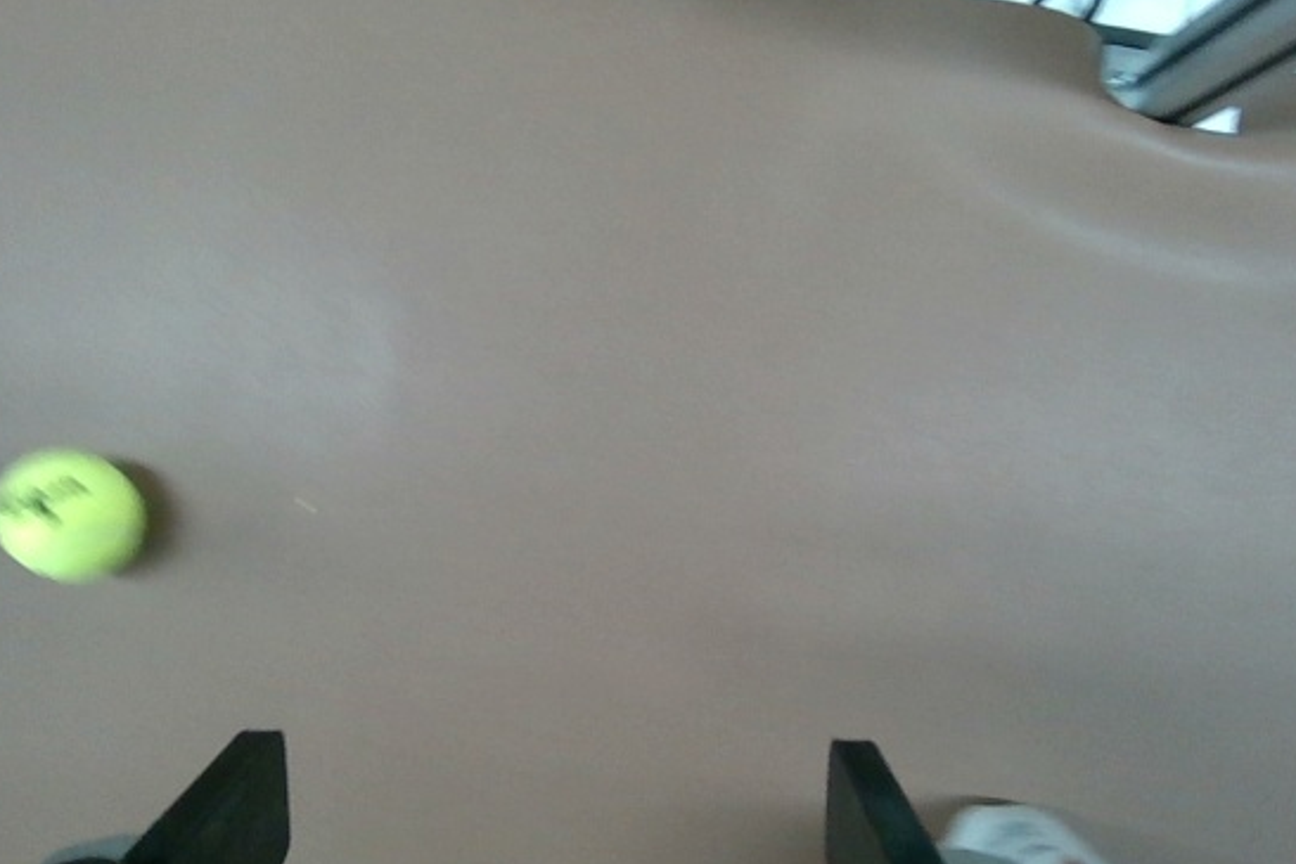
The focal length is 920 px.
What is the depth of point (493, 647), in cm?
53.4
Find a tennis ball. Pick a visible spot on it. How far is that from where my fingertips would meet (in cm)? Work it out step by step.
Where the fingertips would meet: pixel (558, 790), depth ≈ 16.4 cm
Tennis ball: pixel (65, 510), depth ≈ 47.8 cm
Ahead = object depth − fingertip depth = 47.8 − 16.4 = 31.4 cm
Right of the fingertips ≈ -27.9 cm
Down from the fingertips ≈ -2.7 cm
Straight-line distance = √(ahead² + right² + down²) = √(31.4² + (-27.9)² + (-2.7)²) = 42.1 cm
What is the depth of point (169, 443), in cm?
53.5
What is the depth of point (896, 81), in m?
0.528
